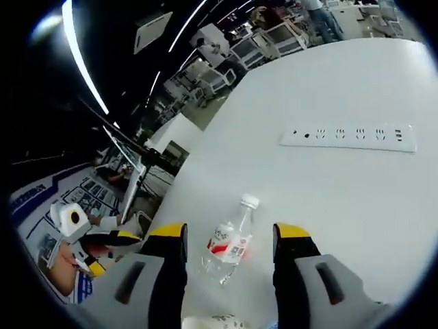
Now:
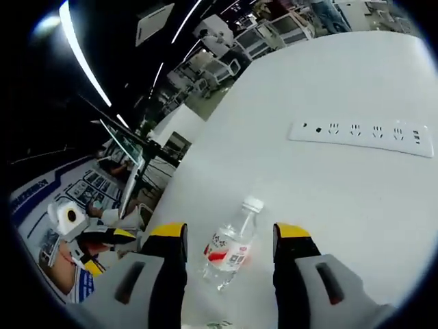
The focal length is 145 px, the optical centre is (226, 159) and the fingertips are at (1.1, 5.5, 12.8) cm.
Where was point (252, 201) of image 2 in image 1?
[248, 198]
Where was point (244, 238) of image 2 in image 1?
[243, 232]
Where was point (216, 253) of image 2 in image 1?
[219, 246]
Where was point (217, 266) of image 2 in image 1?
[219, 258]
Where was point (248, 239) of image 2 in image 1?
[247, 233]
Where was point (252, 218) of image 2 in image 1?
[250, 215]
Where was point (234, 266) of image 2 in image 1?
[235, 258]
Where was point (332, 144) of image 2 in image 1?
[323, 148]
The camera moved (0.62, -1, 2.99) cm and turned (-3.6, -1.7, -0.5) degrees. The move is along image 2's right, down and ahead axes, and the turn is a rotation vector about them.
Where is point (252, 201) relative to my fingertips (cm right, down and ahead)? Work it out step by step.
Same point in image 1: (248, 198)
Lens distortion: small
Without the rotation = (248, 198) rotated by (3.6, 1.7, 0.5) degrees = (252, 189)
Shift in y = 189 - 201 = -12 px
Pixels from centre = 189 - 159 = 30 px
Depth = (focal length * move down - pixels from centre * move ahead) / shift = (145 * (-1) - 30 * 2.99) / (-12) = (-145 - 89.7) / (-12) = -234.7 / (-12) = 19.6 cm
Right of the camera = (x - centre x) * depth / focal length = (252 - 226) * 19.6 / 145 = 3.5 cm
Down from the camera = (y - centre y) * depth / focal length = (201 - 159) * 19.6 / 145 = 5.7 cm
Offset = (right, down, depth) - fingertips = (3.5, 5.7, 19.6) - (1.1, 5.5, 12.8) = (2.4, 0.2, 6.8) cm
If I closed now, would that point be between the fingertips? no
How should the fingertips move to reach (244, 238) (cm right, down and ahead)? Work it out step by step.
Same point in image 1: (243, 232)
Lens distortion: too large to triangulate
Depth ≈ 17.3 cm
Right of the camera ≈ 2.4 cm
Down from the camera ≈ 10.6 cm
Offset = (right, down, depth) - fingertips = (2.4, 10.6, 17.3) - (1.1, 5.5, 12.8) = (1.3, 5.1, 4.5) cm
If I closed now, would that point be between the fingertips? no
